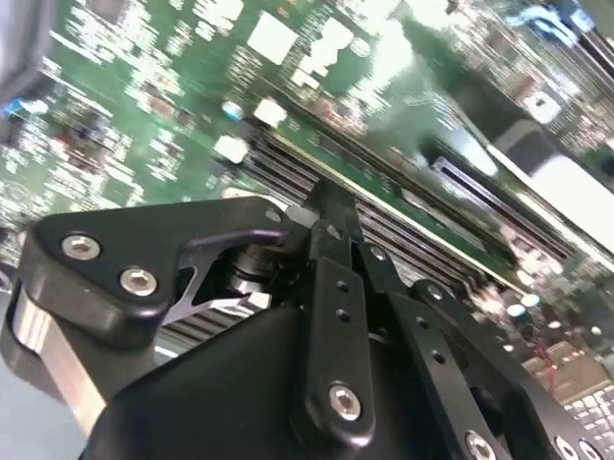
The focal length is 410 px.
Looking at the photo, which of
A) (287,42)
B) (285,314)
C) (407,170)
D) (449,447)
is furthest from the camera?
(407,170)

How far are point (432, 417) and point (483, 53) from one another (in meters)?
0.131

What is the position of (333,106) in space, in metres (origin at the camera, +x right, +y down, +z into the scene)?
(0.011, -0.049, 0.160)

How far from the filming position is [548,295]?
227mm

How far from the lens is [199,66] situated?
15.1 centimetres

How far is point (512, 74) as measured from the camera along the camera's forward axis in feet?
0.498

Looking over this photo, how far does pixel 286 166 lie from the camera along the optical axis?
172 mm

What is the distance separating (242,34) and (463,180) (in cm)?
10.5

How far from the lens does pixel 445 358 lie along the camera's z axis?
8.7 centimetres

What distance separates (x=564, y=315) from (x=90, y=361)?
0.819 feet

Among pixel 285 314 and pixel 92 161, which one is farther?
pixel 92 161

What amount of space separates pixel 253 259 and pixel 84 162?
0.097 m

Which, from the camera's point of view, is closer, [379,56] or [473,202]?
[379,56]

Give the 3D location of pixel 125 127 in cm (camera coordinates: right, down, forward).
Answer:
(-7.6, -4.3, 16.6)

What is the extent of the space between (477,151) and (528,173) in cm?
7.8

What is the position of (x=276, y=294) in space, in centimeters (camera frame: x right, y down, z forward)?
(-0.9, 1.9, 11.6)

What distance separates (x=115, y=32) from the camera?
143 mm

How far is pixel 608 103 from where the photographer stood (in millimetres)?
158

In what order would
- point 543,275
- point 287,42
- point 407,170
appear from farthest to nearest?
point 543,275, point 407,170, point 287,42

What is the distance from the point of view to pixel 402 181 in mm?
174

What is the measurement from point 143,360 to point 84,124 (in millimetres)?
130

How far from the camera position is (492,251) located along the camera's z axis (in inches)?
7.62

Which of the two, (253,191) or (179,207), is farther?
(253,191)
